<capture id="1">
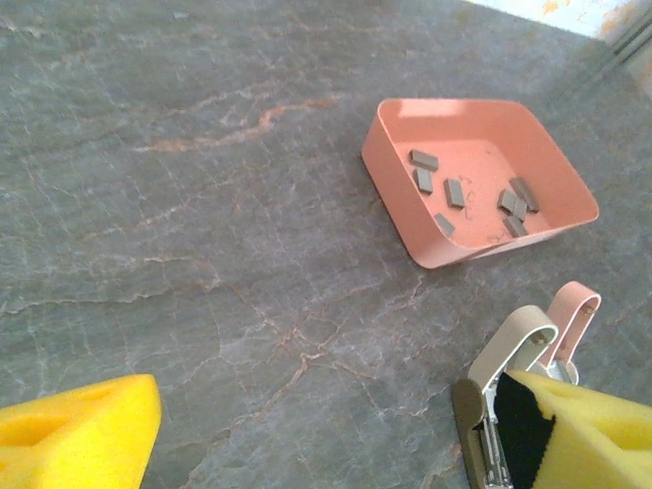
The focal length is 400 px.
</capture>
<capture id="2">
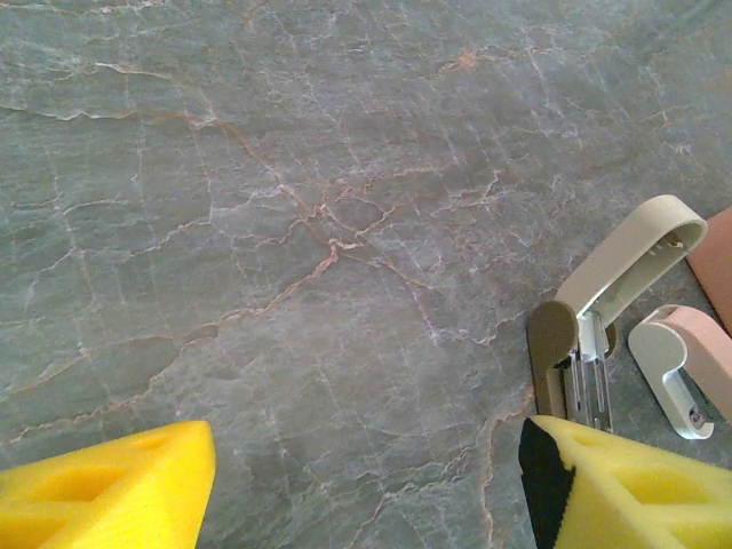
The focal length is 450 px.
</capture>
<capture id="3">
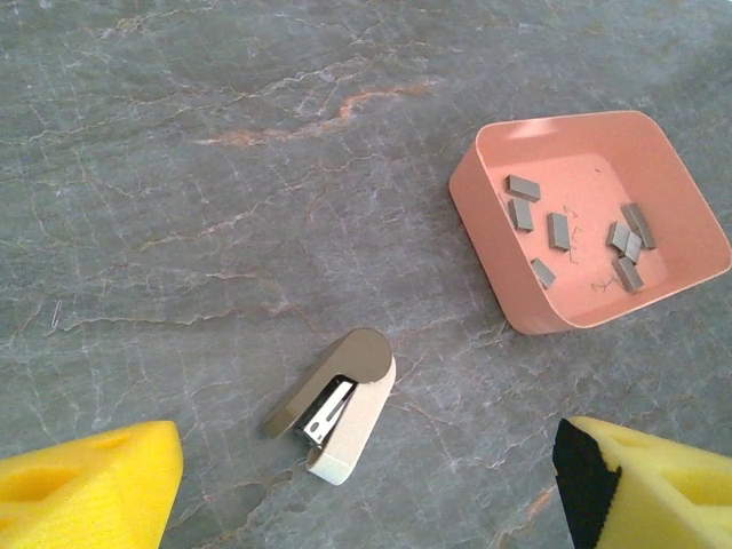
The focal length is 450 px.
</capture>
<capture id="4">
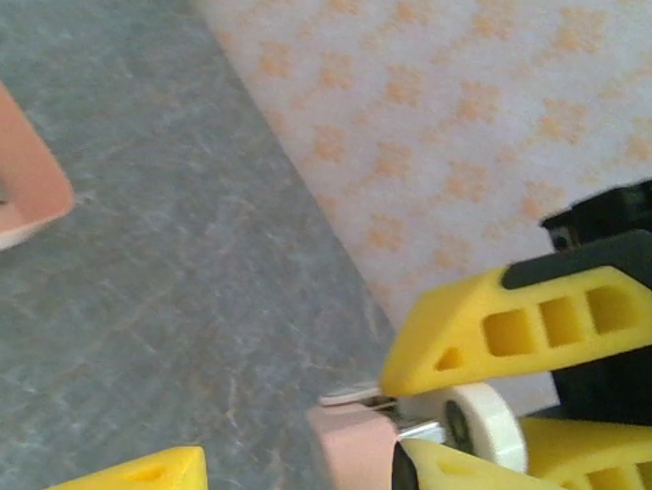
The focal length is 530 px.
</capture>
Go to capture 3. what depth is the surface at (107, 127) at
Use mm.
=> 232 millimetres.
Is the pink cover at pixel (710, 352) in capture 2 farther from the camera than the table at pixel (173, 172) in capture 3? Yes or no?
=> No.
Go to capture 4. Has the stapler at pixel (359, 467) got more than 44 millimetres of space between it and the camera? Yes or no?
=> Yes.
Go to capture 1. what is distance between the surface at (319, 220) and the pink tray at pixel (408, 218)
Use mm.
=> 62 millimetres.
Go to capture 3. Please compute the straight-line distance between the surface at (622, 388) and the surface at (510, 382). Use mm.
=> 86 millimetres.
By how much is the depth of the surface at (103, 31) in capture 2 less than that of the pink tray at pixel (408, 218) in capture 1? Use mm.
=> 118 millimetres.
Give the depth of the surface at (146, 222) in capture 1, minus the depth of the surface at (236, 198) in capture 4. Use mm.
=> -313 millimetres.
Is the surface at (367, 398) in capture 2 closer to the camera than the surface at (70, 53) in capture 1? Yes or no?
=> Yes.
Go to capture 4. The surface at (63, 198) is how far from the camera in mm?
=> 315 millimetres.
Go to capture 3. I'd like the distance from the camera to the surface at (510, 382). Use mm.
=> 260 millimetres.
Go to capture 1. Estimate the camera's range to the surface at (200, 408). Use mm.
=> 195 millimetres.
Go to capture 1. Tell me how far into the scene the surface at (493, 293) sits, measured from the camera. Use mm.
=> 302 millimetres.
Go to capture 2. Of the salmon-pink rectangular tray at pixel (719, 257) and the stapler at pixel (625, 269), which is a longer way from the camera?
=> The salmon-pink rectangular tray.
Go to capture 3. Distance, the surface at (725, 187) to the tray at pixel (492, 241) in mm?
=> 315 millimetres.
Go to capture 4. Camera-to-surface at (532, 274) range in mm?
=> 125 millimetres.
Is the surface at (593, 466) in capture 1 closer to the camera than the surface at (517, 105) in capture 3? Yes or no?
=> Yes.
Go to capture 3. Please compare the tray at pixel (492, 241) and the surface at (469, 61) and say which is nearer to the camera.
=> The tray at pixel (492, 241).
